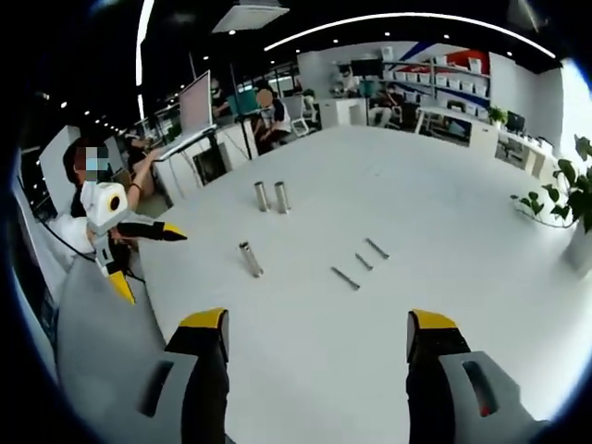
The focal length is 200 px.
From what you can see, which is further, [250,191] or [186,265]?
[250,191]

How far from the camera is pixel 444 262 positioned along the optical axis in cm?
24.8

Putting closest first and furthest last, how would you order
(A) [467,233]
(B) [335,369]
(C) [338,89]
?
(B) [335,369] → (A) [467,233] → (C) [338,89]

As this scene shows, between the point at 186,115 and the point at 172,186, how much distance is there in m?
1.263

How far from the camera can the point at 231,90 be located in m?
1.501

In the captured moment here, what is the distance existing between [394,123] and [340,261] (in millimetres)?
4648

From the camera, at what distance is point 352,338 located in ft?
0.635

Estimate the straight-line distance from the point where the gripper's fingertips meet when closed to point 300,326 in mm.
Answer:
108

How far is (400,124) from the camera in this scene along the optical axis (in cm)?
375.8

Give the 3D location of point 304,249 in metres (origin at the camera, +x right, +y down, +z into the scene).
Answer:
(-0.006, 0.038, 0.315)

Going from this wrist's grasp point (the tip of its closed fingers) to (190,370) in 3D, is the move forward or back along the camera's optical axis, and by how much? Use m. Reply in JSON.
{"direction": "back", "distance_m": 0.080}

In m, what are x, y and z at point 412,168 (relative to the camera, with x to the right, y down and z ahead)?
(0.305, -0.168, 0.501)

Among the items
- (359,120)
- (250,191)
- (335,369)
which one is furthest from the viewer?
(359,120)

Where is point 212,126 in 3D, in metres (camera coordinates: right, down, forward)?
(-0.363, -0.377, 0.607)

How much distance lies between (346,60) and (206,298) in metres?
5.530

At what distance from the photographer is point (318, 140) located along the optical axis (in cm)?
81.6

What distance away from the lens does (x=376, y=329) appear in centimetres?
19.6

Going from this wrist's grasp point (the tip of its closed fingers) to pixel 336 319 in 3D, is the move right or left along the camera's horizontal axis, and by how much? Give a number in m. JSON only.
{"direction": "right", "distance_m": 0.030}

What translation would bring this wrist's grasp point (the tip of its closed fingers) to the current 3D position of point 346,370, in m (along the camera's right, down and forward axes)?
(0.036, 0.092, 0.039)

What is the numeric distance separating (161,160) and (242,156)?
1703mm

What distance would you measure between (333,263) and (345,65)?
17.452ft

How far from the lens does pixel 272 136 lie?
7.407 ft

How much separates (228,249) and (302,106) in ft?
9.199

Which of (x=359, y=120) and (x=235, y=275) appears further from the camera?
(x=359, y=120)

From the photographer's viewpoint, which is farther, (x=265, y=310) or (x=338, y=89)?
(x=338, y=89)

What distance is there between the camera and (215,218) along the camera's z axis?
0.426m

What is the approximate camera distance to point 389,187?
43.1cm
